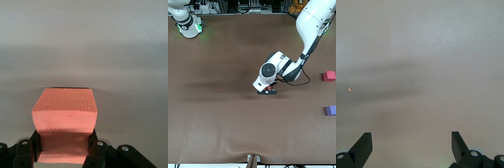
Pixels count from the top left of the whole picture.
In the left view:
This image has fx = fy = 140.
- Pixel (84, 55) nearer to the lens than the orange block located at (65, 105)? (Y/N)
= N
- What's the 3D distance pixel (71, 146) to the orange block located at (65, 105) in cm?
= 4
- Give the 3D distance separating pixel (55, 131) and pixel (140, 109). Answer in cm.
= 12
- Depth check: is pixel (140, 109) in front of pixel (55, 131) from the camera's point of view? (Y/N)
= N
